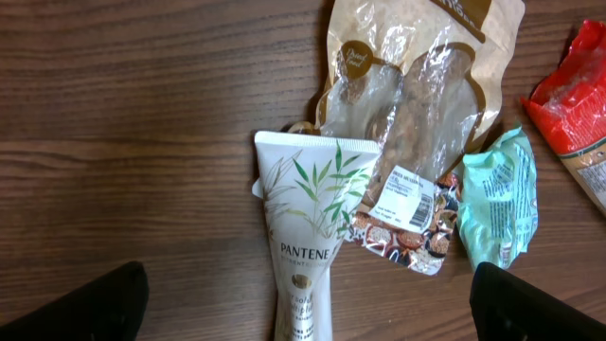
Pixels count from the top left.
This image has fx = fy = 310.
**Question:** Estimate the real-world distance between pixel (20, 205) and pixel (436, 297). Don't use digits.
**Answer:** three hundred twenty-four millimetres

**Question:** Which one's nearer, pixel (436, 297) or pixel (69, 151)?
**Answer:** pixel (69, 151)

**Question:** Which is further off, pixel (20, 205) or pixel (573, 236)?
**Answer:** pixel (573, 236)

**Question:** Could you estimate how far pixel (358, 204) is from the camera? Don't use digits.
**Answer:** two hundred four millimetres

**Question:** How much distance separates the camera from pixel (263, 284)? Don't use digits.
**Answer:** two hundred thirty-six millimetres

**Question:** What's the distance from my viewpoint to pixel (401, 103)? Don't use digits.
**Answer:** two hundred eleven millimetres

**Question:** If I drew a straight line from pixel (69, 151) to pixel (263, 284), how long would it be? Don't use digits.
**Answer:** one hundred fifty-nine millimetres

